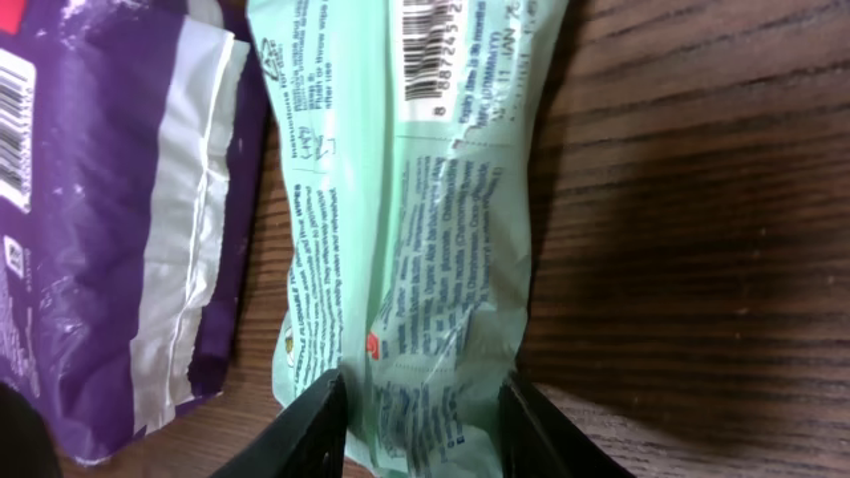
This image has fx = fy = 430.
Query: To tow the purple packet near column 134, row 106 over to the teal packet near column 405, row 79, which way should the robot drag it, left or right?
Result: Right
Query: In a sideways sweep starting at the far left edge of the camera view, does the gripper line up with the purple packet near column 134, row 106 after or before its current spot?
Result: Before
